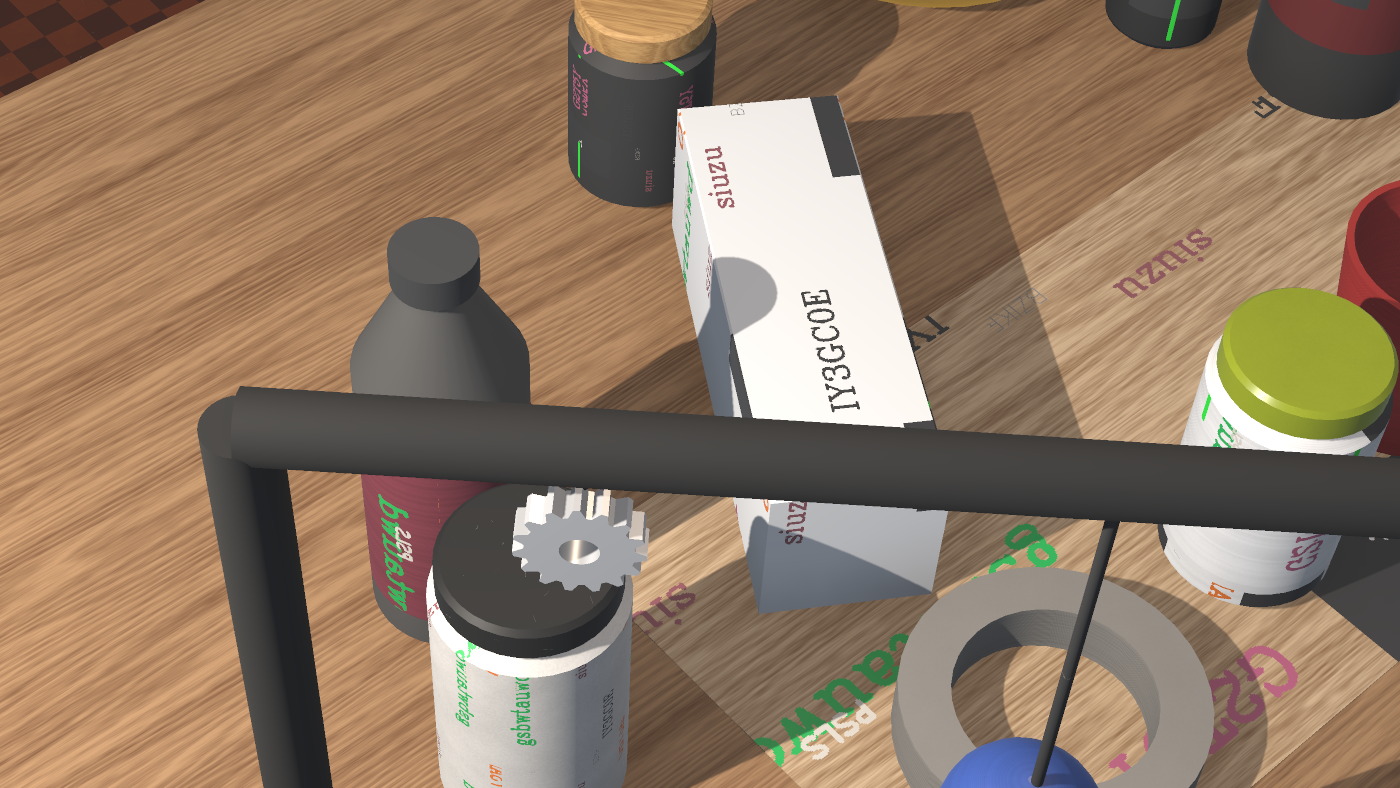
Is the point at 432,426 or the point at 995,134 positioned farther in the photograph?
the point at 995,134

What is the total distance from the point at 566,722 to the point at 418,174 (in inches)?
13.76

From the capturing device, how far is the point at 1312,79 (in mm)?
1099

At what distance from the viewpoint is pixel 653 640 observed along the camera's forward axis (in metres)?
0.912

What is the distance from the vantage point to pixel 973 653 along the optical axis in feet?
2.965

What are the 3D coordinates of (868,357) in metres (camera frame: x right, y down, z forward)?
(0.064, -0.014, 0.913)

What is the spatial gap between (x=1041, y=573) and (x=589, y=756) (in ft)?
0.648

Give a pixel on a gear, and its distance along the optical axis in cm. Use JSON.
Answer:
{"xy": [580, 537], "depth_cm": 50.2}

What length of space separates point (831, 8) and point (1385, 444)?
0.340m

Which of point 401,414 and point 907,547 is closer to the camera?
point 401,414

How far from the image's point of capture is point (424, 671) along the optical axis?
35.41 inches

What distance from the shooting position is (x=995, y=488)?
0.483 m

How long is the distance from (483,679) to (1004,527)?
0.264 meters

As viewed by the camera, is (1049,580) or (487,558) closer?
(487,558)

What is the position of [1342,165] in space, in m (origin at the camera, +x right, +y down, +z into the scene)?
(0.291, -0.103, 1.093)

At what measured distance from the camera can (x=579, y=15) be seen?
39.03 inches

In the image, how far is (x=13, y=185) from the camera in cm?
105.0

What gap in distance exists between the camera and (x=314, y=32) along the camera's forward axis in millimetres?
1121
